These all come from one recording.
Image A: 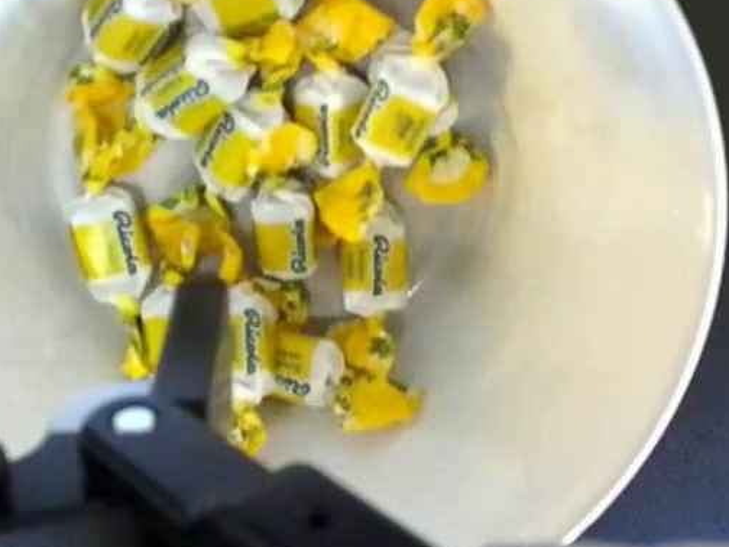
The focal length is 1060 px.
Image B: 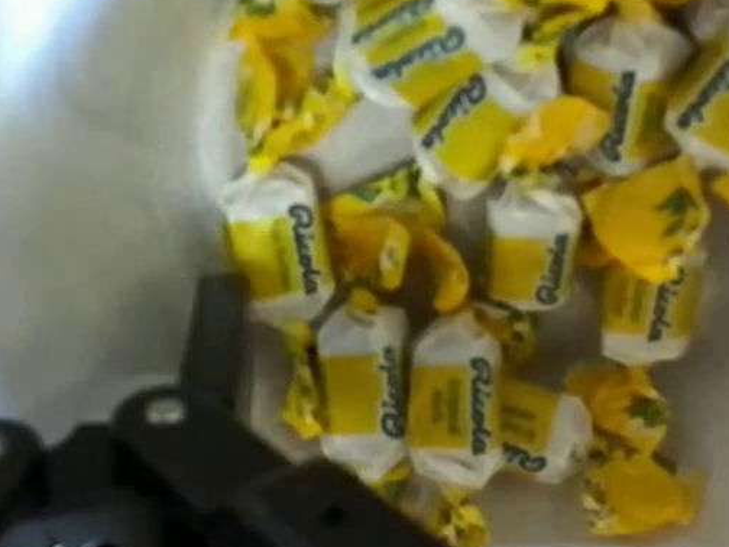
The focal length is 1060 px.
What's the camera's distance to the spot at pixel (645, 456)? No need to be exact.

18 cm

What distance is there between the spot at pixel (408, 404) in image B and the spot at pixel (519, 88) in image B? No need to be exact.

5 cm

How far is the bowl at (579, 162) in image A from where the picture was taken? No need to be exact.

22 cm

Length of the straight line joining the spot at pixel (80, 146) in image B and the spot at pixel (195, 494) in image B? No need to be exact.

5 cm

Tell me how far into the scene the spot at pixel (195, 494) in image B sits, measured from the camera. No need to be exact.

10 cm

